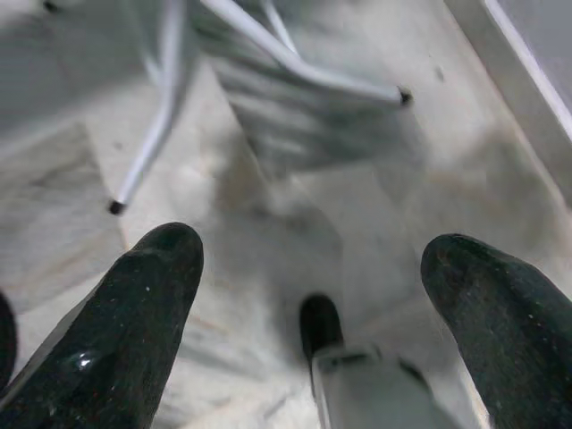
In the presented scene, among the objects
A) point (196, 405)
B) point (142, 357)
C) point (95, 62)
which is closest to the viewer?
point (142, 357)

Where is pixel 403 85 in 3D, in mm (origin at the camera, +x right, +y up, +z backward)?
(223, 253, -717)

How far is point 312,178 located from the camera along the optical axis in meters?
0.685

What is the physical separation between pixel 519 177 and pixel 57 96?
3.271 feet

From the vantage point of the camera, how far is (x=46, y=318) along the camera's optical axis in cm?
66.1

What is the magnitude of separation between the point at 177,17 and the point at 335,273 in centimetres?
46.1

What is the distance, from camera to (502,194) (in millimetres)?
672

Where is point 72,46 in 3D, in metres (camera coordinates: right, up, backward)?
(-0.513, 0.391, -0.845)

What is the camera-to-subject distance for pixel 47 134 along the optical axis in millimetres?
803

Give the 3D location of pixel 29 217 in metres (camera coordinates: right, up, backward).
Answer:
(-0.532, -0.009, -0.733)

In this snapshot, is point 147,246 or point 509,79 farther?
point 509,79

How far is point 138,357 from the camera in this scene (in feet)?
0.205

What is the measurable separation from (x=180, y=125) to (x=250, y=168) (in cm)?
17.2

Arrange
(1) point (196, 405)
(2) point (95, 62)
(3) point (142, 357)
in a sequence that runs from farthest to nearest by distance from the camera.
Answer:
(2) point (95, 62), (1) point (196, 405), (3) point (142, 357)

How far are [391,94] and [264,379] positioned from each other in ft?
1.861

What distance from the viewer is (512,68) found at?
654mm

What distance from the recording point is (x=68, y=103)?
0.817 meters

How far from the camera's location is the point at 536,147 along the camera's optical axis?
0.682 meters

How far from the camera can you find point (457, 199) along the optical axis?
67.2 cm

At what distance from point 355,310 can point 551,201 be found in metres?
0.418

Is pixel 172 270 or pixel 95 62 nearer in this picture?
pixel 172 270

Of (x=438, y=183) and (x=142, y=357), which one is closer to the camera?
(x=142, y=357)

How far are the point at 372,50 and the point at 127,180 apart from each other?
0.548 metres
